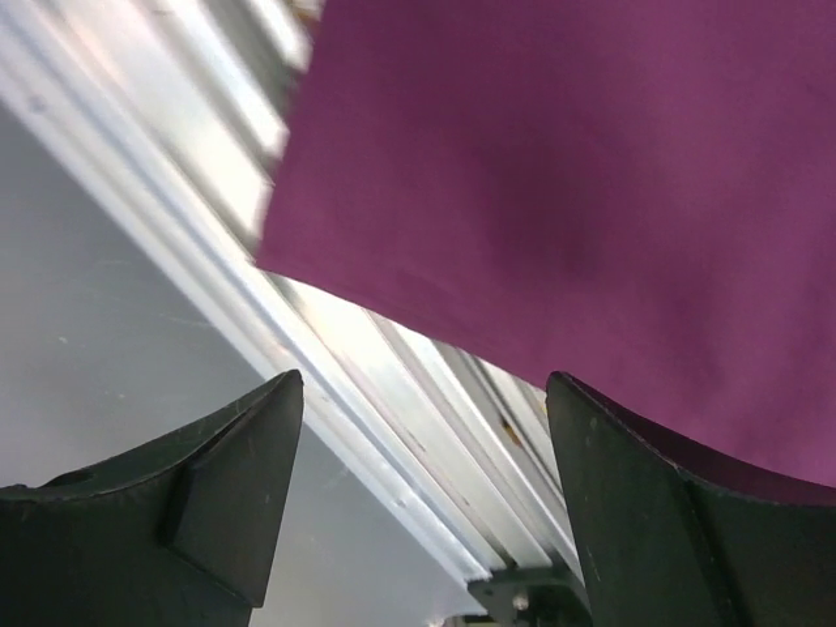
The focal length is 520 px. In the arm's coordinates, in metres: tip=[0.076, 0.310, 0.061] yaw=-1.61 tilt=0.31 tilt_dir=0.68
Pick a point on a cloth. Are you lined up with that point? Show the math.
Cloth: pixel (588, 171)
Where the gripper would land: (453, 288)
Offset right in the image ~ 0.040 m
Offset up in the image ~ 0.048 m
Image right, in the arm's axes = (cos(yaw), sin(yaw)) = (cos(-1.61), sin(-1.61)) = (-0.039, -0.999)
Image up, in the arm's axes = (-sin(yaw), cos(yaw)) = (0.999, -0.039)
Move = offset right * image right + offset up * image up = 0.040 * (-0.039, -0.999) + 0.048 * (0.999, -0.039) = (0.046, -0.042) m
Goal = tip + move = (0.076, 0.310) + (0.046, -0.042) = (0.122, 0.268) m
Length of the move = sqrt(0.046**2 + (-0.042)**2) = 0.062 m
Lined up (within 0.02 m)? 0.062 >= 0.02, so no
